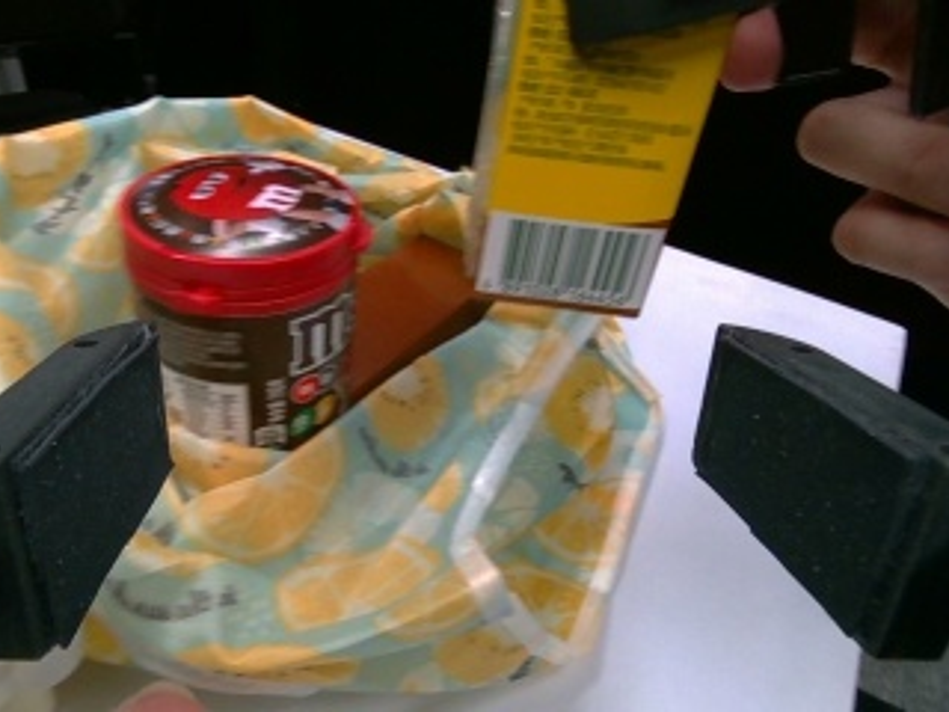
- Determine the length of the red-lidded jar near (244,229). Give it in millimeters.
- 84mm.
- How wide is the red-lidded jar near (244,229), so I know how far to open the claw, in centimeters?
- 5.5cm.
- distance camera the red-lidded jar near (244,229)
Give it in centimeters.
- 16.0cm.
